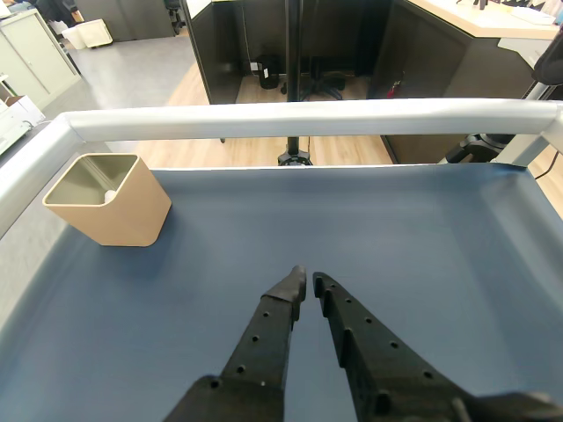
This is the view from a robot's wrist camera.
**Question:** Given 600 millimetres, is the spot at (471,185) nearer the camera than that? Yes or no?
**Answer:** yes

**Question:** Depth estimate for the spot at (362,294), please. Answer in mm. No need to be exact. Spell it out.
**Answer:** two hundred fifty-seven millimetres

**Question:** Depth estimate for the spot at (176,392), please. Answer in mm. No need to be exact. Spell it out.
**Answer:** two hundred fifteen millimetres

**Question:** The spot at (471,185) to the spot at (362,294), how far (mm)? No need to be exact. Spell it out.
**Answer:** two hundred fifty-six millimetres

